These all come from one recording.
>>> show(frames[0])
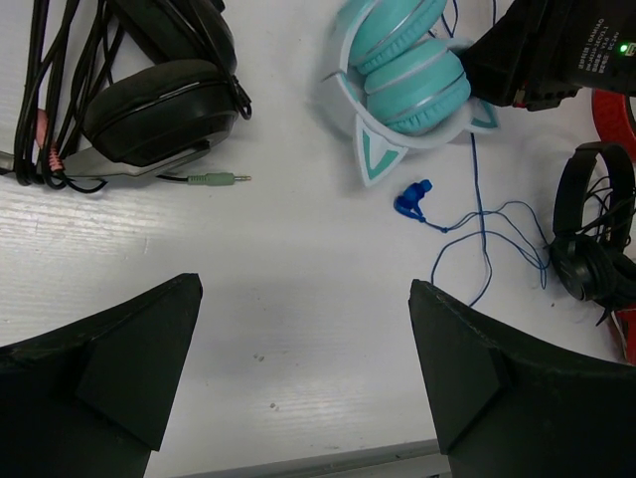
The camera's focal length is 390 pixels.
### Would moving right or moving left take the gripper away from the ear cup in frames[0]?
left

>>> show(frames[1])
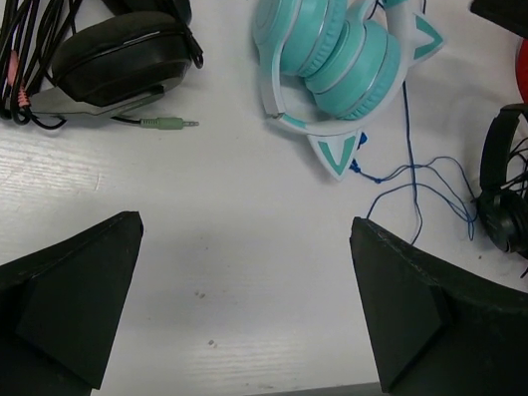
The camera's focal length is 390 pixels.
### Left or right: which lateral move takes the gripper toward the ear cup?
left

